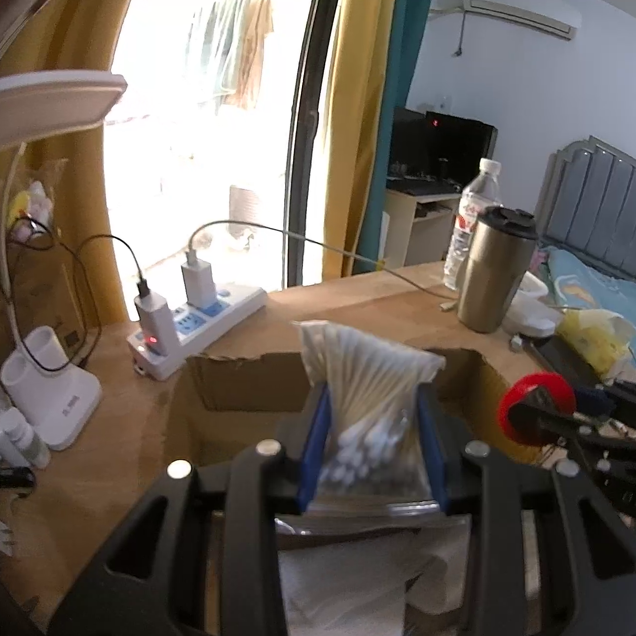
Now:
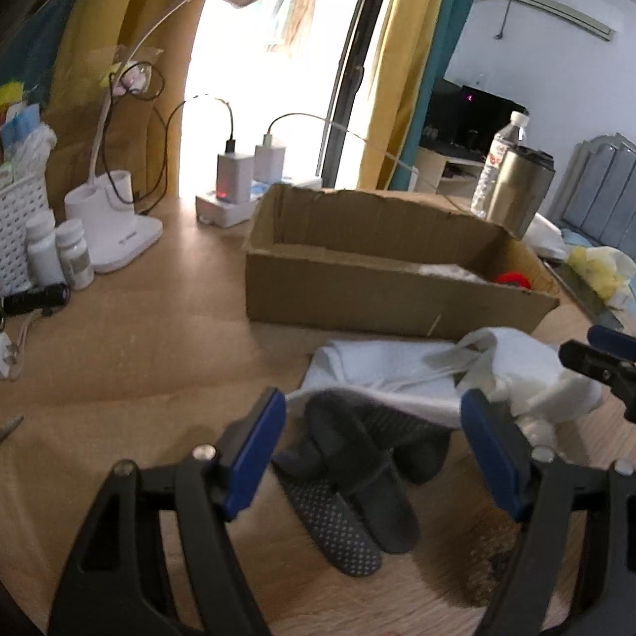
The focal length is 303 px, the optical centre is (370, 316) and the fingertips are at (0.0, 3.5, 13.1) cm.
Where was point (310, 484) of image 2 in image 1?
out of view
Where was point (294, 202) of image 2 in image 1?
[214, 373]
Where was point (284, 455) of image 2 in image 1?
out of view
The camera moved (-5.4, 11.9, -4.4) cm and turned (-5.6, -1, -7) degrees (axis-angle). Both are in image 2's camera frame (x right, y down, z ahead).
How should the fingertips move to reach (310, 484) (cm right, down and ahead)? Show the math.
In image 1: out of view, so can't triangulate
Depth by eye ≈ 13.5 cm
Right of the camera ≈ -3.1 cm
Down from the camera ≈ 8.5 cm
From the fingertips = (right, down, depth) − fingertips = (-3.1, 8.5, 13.5) − (0.0, 3.5, 13.1) = (-3.1, 5.0, 0.4) cm
Between the fingers? no
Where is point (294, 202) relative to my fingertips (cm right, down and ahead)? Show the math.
In image 1: (214, 373)
Lens distortion: too large to triangulate
Depth by eye ≈ 27.2 cm
Right of the camera ≈ -7.3 cm
Down from the camera ≈ -11.0 cm
From the fingertips = (right, down, depth) − fingertips = (-7.3, -11.0, 27.2) − (0.0, 3.5, 13.1) = (-7.3, -14.5, 14.1) cm
Between the fingers? no
